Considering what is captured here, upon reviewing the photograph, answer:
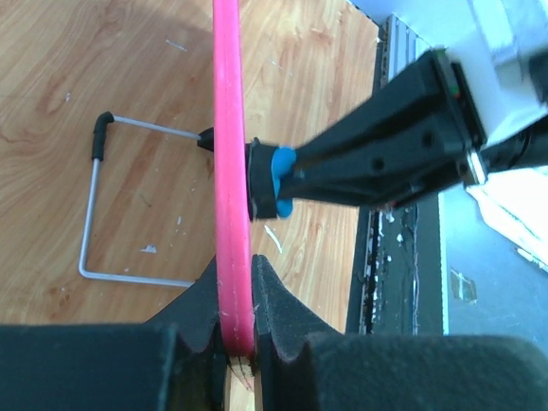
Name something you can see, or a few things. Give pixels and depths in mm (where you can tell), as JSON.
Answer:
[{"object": "wire stand", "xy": [93, 207]}, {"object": "eraser", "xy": [280, 175], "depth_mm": 256}]

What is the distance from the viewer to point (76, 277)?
0.303m

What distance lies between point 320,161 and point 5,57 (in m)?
0.294

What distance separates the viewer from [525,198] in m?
0.844

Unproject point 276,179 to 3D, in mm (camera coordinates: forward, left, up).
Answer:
(251, -1, 16)

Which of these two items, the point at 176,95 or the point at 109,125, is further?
the point at 176,95

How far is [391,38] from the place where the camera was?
2.653 ft

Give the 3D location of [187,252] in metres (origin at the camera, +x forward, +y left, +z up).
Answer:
(0.366, 0.079, -0.043)

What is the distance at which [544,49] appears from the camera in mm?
165

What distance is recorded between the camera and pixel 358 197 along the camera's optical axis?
0.931ft

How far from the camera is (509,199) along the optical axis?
2.623 ft

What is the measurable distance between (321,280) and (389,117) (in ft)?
0.825

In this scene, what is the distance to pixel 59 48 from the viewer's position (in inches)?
14.77

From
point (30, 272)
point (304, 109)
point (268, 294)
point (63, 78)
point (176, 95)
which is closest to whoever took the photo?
point (268, 294)

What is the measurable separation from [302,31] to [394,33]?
11.09 inches

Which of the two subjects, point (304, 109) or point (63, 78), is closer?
point (63, 78)

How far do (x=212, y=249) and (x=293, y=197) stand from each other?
0.444 ft

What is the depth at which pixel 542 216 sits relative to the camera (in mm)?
852
